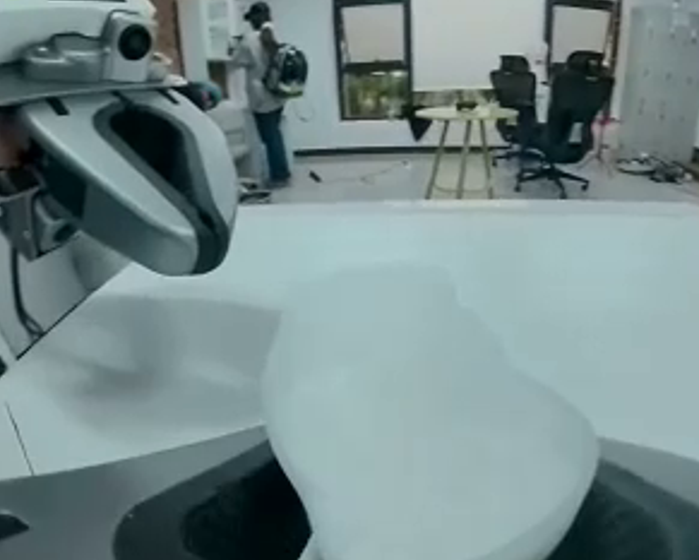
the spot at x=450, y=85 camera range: 4357mm
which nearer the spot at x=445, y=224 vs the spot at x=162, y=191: the spot at x=162, y=191
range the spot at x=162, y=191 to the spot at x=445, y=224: 259mm
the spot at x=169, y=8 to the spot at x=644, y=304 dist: 4491mm
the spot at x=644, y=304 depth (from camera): 196mm
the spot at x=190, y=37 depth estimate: 3222mm
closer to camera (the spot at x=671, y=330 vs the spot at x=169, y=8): the spot at x=671, y=330
